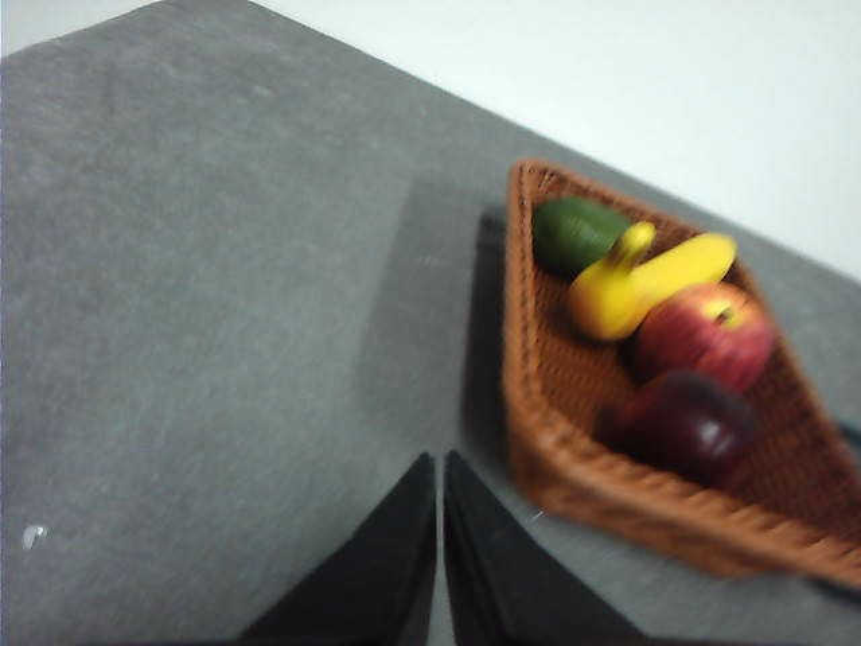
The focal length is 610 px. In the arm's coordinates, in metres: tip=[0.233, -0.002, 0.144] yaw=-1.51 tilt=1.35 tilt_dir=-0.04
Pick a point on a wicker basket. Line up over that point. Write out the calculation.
Wicker basket: pixel (751, 514)
Spot straight below the gripper: below the picture
Error right in the picture ≈ 0.158 m
Error up in the picture ≈ 0.077 m
Picture right, in the arm's axes = (cos(yaw), sin(yaw)) = (cos(-1.51), sin(-1.51)) = (0.061, -0.998)
Picture up, in the arm's axes = (-sin(yaw), cos(yaw)) = (0.998, 0.061)
Move = error right × picture right + error up × picture up = 0.158 × (0.061, -0.998) + 0.077 × (0.998, 0.061) = (0.086, -0.153) m
Target = tip + move = (0.233, -0.002) + (0.086, -0.153) = (0.319, -0.155) m
Length of the move = √(0.086² + (-0.153)²) = 0.176 m
Lined up already (within 0.02 m)? 0.176 ≥ 0.02, so no
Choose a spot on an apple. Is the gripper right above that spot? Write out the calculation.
Apple: pixel (709, 329)
Spot straight below the gripper: below the picture
Error right in the picture ≈ 0.176 m
Error up in the picture ≈ 0.193 m
Picture right, in the arm's axes = (cos(yaw), sin(yaw)) = (cos(-1.51), sin(-1.51)) = (0.061, -0.998)
Picture up, in the arm's axes = (-sin(yaw), cos(yaw)) = (0.998, 0.061)
Move = error right × picture right + error up × picture up = 0.176 × (0.061, -0.998) + 0.193 × (0.998, 0.061) = (0.203, -0.164) m
Target = tip + move = (0.233, -0.002) + (0.203, -0.164) = (0.436, -0.166) m
Length of the move = √(0.203² + (-0.164)²) = 0.261 m
Lined up (within 0.02 m)? 0.261 ≥ 0.02, so no
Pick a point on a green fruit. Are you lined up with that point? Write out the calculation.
Green fruit: pixel (575, 229)
Spot straight below the gripper: below the picture
Error right in the picture ≈ 0.121 m
Error up in the picture ≈ 0.299 m
Picture right, in the arm's axes = (cos(yaw), sin(yaw)) = (cos(-1.51), sin(-1.51)) = (0.061, -0.998)
Picture up, in the arm's axes = (-sin(yaw), cos(yaw)) = (0.998, 0.061)
Move = error right × picture right + error up × picture up = 0.121 × (0.061, -0.998) + 0.299 × (0.998, 0.061) = (0.306, -0.103) m
Target = tip + move = (0.233, -0.002) + (0.306, -0.103) = (0.539, -0.105) m
Length of the move = √(0.306² + (-0.103)²) = 0.323 m
Lined up (within 0.02 m)? 0.323 ≥ 0.02, so no
